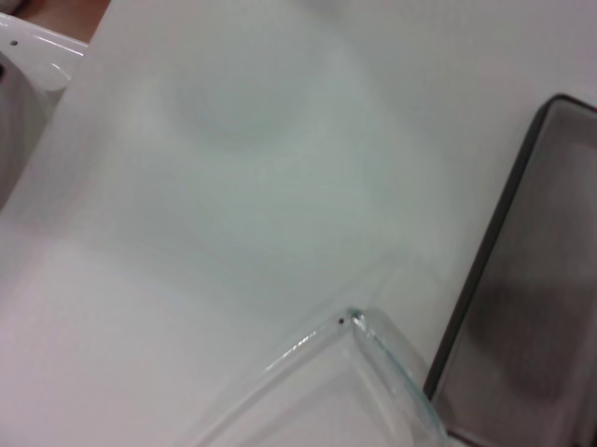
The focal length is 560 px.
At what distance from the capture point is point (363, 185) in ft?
0.922

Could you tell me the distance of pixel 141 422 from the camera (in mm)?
263

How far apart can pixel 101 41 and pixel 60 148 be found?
57 mm

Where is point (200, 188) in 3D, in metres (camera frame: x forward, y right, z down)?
(0.276, -0.051, -0.018)

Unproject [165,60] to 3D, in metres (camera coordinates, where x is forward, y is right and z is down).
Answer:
(0.281, -0.069, -0.082)

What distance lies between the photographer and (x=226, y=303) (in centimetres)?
27.1

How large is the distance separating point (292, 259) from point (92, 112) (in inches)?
4.74

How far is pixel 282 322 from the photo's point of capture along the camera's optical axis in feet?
0.892

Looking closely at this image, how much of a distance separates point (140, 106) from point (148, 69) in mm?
19

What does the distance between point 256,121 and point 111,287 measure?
0.106 metres

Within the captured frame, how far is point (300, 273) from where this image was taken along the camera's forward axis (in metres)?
0.275

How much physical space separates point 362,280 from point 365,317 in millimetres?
18

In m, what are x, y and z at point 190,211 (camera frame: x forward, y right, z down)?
(0.274, -0.055, -0.006)

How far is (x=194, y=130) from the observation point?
279mm

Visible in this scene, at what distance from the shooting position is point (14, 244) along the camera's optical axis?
267 millimetres

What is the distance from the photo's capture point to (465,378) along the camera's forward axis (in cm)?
27.1

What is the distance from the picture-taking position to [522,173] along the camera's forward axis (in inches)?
11.05

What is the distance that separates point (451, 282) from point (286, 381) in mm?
93
